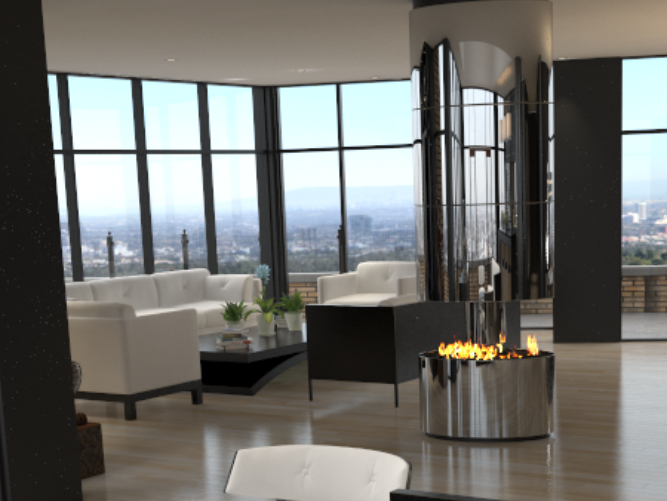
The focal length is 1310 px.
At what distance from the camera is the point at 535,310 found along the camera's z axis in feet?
47.3

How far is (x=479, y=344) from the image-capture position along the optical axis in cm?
829

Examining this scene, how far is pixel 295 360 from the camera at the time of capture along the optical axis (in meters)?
11.0

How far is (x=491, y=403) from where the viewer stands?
8157mm

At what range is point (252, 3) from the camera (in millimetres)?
8332

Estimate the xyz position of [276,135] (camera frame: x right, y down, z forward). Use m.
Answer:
(-0.63, -1.25, 14.90)

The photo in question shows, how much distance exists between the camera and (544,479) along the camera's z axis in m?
7.10

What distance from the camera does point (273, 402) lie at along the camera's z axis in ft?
33.2

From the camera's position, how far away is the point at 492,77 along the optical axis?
26.4ft

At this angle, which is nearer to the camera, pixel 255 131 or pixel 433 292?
pixel 433 292

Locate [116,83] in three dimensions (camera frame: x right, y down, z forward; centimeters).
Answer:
(-208, -157, 1305)

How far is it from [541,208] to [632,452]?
5.25 feet

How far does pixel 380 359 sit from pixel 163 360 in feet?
5.33

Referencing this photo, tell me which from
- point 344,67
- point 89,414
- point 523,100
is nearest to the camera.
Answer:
point 523,100

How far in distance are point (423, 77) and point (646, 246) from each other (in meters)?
5.42

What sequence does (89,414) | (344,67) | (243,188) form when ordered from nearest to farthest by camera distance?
(89,414), (344,67), (243,188)

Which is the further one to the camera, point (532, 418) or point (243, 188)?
point (243, 188)

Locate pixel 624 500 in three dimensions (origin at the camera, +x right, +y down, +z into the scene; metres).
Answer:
(1.49, 1.27, 6.55)

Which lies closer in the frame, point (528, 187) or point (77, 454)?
point (77, 454)

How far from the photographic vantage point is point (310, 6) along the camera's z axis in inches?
337

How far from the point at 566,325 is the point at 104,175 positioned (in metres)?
4.75

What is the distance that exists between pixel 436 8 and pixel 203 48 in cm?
308

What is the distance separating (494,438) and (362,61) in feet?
16.9
